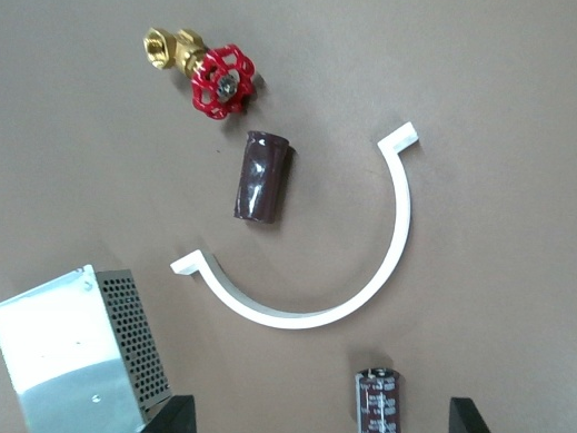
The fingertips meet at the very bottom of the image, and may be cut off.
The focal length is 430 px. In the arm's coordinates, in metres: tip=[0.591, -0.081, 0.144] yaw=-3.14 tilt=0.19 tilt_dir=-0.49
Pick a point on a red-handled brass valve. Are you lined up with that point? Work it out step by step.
Red-handled brass valve: at (217, 76)
Going straight down, the gripper lands at: (370, 343)
Offset right in the picture ≈ -0.093 m
Offset up in the picture ≈ 0.183 m
Picture right, in the arm's axes = (cos(yaw), sin(yaw)) = (cos(-3.14), sin(-3.14)) = (-1.000, -0.002)
Picture up, in the arm's axes = (-sin(yaw), cos(yaw)) = (0.002, -1.000)
Move = offset right × picture right + offset up × picture up = -0.093 × (-1.000, -0.002) + 0.183 × (0.002, -1.000) = (0.093, -0.183) m
New position = tip + move = (0.591, -0.081) + (0.093, -0.183) = (0.684, -0.264) m
Distance to move = √(0.093² + (-0.183)²) = 0.205 m
Lined up (within 0.02 m)? 0.205 ≥ 0.02, so no
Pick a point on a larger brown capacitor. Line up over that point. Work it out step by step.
Larger brown capacitor: at (262, 177)
Going straight down, the gripper lands at: (370, 343)
Offset right in the picture ≈ -0.070 m
Offset up in the picture ≈ 0.119 m
Picture right, in the arm's axes = (cos(yaw), sin(yaw)) = (cos(-3.14), sin(-3.14)) = (-1.000, -0.002)
Picture up, in the arm's axes = (-sin(yaw), cos(yaw)) = (0.002, -1.000)
Move = offset right × picture right + offset up × picture up = -0.070 × (-1.000, -0.002) + 0.119 × (0.002, -1.000) = (0.070, -0.119) m
New position = tip + move = (0.591, -0.081) + (0.070, -0.119) = (0.661, -0.200) m
Distance to move = √(0.070² + (-0.119)²) = 0.138 m
Lined up to begin with (within 0.02 m)? 0.138 ≥ 0.02, so no
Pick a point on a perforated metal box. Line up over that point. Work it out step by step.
Perforated metal box: at (78, 358)
Going straight down, the gripper lands at: (370, 343)
Offset right in the picture ≈ -0.211 m
Offset up in the picture ≈ -0.009 m
Picture right, in the arm's axes = (cos(yaw), sin(yaw)) = (cos(-3.14), sin(-3.14)) = (-1.000, -0.002)
Picture up, in the arm's axes = (-sin(yaw), cos(yaw)) = (0.002, -1.000)
Move = offset right × picture right + offset up × picture up = -0.211 × (-1.000, -0.002) + (-0.009) × (0.002, -1.000) = (0.211, 0.009) m
New position = tip + move = (0.591, -0.081) + (0.211, 0.009) = (0.802, -0.072) m
Distance to move = √(0.211² + 0.009²) = 0.211 m
Lined up to begin with (within 0.02 m)? 0.211 ≥ 0.02, so no
